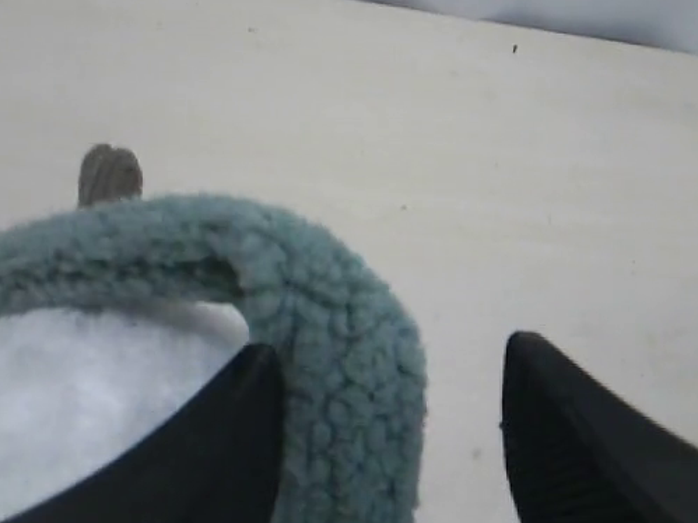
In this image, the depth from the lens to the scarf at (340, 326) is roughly 12.4 cm.
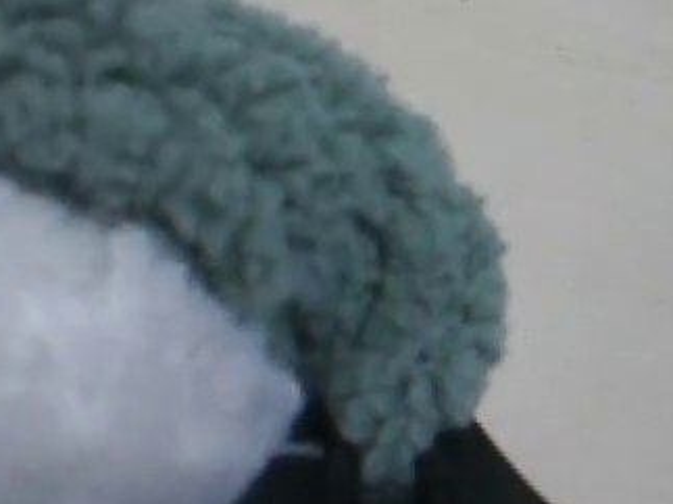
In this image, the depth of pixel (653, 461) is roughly 31.5 cm.
